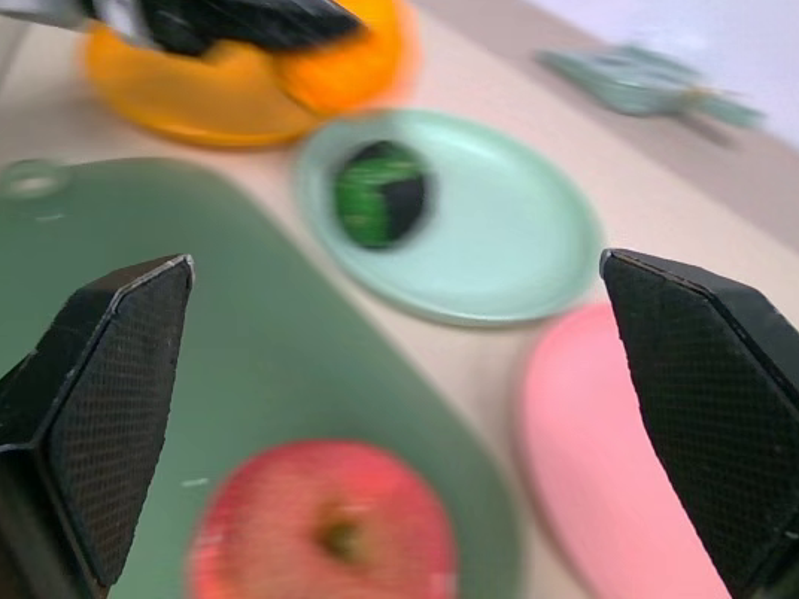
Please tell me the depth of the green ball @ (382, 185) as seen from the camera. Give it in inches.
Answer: About 12.6 inches
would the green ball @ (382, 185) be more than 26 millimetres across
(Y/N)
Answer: Y
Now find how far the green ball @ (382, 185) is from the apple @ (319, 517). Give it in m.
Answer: About 0.190 metres
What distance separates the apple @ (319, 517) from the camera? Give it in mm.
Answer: About 167 millimetres
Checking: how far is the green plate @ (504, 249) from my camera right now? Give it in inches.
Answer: About 14.4 inches
